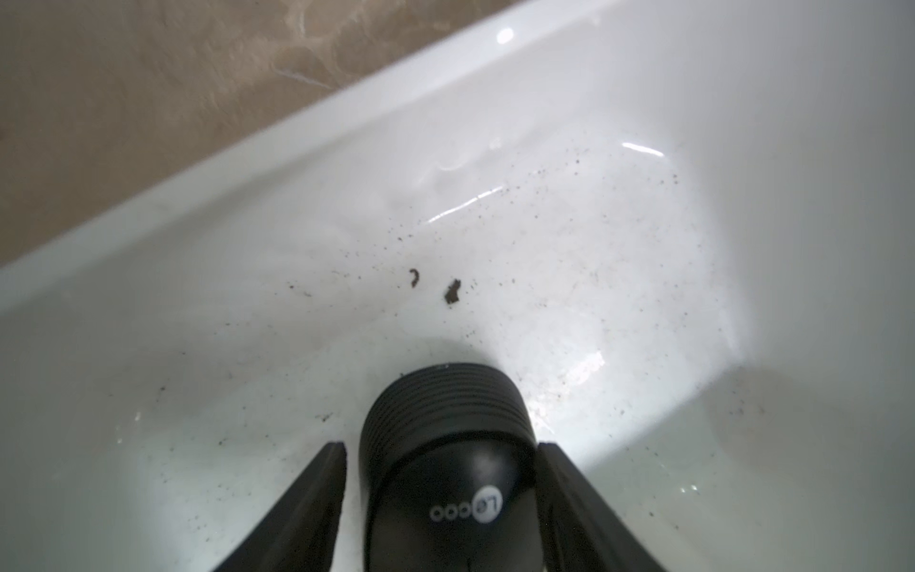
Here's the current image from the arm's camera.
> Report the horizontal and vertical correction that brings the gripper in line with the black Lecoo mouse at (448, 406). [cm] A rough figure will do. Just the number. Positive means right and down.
(+0, -2)
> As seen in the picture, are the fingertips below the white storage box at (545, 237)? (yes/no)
Yes.
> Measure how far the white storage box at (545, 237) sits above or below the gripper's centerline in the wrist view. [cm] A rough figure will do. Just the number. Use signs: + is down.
-5
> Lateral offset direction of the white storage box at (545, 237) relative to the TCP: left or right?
right
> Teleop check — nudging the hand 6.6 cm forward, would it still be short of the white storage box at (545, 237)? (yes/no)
No.
